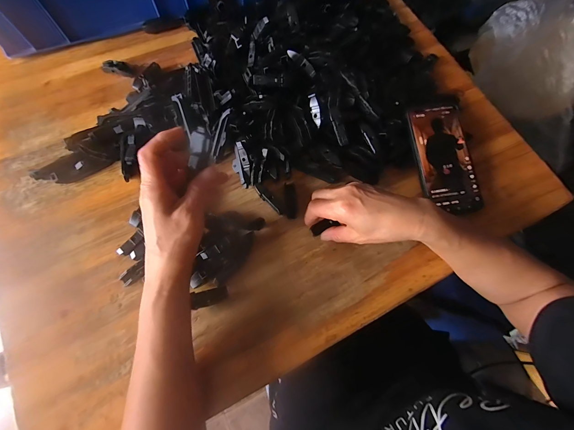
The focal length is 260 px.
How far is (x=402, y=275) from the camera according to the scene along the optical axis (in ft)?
1.107

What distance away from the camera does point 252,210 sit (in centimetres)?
35.1

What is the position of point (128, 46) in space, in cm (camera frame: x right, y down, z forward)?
(-26.4, -28.1, 43.9)

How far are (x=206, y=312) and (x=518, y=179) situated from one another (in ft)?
1.552

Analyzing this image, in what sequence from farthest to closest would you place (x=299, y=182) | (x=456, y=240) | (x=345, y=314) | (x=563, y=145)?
(x=563, y=145) → (x=299, y=182) → (x=345, y=314) → (x=456, y=240)

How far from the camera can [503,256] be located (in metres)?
0.284

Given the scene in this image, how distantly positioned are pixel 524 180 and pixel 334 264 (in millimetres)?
317

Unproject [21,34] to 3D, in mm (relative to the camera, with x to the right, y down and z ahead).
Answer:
(-388, -264, 386)

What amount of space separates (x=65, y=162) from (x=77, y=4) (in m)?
0.242

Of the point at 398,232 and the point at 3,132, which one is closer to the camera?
the point at 398,232

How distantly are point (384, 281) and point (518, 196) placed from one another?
0.788ft

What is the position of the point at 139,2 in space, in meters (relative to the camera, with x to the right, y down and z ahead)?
(-0.232, -0.335, 0.414)

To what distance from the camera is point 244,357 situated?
0.993ft

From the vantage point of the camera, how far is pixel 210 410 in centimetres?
27.4

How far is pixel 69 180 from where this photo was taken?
1.149 feet

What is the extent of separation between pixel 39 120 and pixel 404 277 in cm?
55.8

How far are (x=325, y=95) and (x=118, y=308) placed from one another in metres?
0.374

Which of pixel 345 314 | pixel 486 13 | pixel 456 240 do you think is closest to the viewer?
pixel 456 240

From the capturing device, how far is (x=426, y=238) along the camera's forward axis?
0.268 metres

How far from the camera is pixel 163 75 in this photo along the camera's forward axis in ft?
1.268

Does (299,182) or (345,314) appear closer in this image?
(345,314)

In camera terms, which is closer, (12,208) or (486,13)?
(12,208)

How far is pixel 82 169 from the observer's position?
1.151 feet
